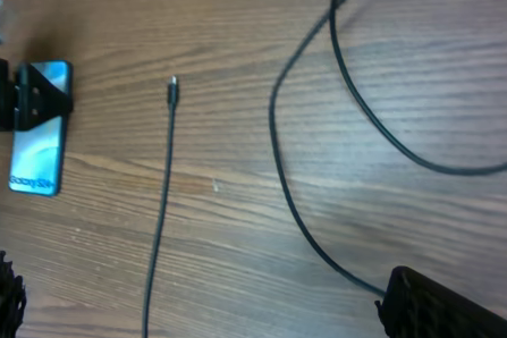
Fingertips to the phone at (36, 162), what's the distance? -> 38.5 cm
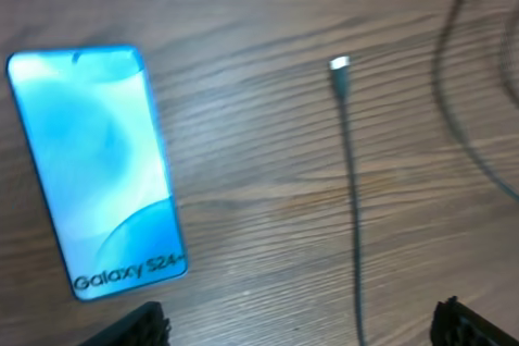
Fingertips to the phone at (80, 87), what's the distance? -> 20.2 cm
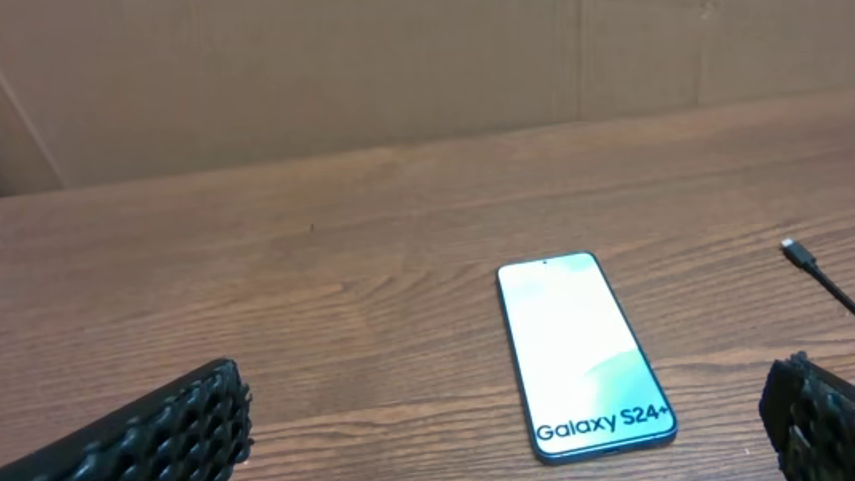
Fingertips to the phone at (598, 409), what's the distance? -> 20.2 cm
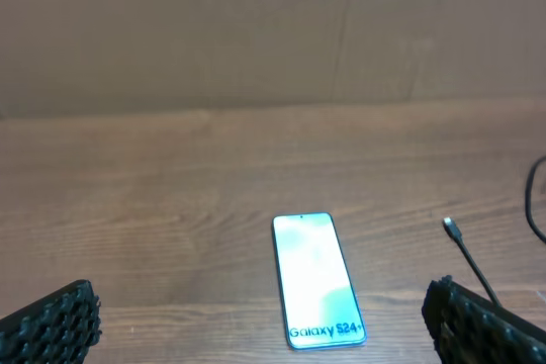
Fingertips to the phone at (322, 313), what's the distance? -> 25.6 cm
